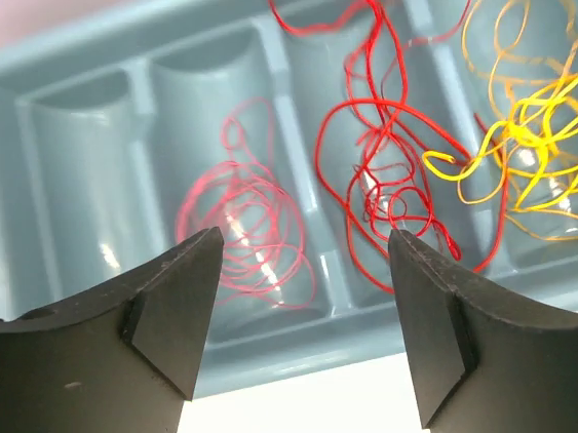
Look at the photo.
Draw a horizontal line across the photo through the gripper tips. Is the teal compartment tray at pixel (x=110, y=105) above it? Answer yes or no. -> yes
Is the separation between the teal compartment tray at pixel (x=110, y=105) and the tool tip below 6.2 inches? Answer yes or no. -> no
